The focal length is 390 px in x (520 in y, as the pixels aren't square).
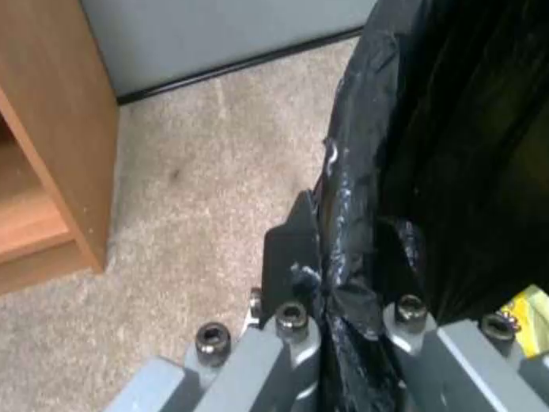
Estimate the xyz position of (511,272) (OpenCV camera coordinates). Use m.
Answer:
(0.144, 0.030, 0.230)

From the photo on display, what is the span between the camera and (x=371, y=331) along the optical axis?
0.10 m

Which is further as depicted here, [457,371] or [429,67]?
[429,67]

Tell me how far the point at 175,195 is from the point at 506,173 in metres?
0.46

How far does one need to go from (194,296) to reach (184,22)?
0.38 m

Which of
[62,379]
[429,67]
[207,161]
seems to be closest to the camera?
[429,67]

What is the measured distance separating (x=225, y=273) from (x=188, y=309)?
0.06 m

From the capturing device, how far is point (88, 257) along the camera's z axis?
1.580 ft

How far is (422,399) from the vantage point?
0.09m

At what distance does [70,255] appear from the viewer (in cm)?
49.2

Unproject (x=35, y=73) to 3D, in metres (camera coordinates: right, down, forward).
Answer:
(-0.263, -0.109, 0.421)

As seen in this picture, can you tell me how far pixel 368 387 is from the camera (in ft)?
0.30

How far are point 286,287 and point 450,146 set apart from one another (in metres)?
0.11

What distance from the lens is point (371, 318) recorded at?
0.328 feet

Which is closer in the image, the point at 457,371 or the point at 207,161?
the point at 457,371

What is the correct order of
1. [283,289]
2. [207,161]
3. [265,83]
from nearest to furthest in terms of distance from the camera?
[283,289], [207,161], [265,83]

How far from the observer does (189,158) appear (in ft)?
2.01

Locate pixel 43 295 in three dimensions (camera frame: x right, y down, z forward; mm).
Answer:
(-304, 89, 495)

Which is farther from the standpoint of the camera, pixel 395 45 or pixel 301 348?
pixel 395 45

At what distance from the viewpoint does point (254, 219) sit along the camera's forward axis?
0.52 meters

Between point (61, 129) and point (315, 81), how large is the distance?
0.41 m

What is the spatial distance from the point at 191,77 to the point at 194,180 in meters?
0.21

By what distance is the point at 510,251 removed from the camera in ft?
0.73
